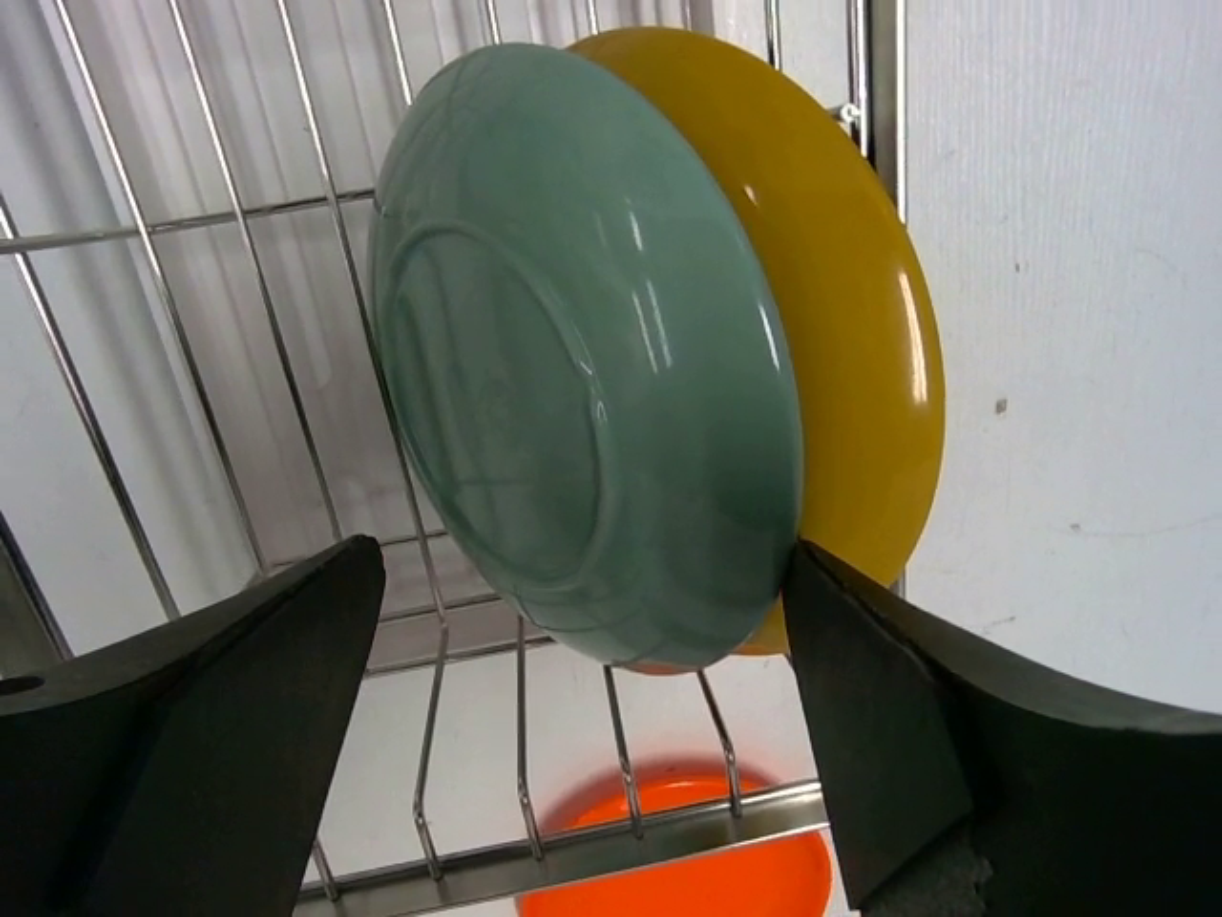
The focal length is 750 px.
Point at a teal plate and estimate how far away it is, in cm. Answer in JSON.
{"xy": [583, 348], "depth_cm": 13.3}
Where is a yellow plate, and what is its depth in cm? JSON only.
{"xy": [812, 205], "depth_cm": 12.6}
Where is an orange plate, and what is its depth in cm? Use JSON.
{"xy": [778, 877], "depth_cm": 37.7}
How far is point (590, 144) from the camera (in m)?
0.13
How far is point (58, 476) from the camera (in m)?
0.27
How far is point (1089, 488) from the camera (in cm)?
32.3
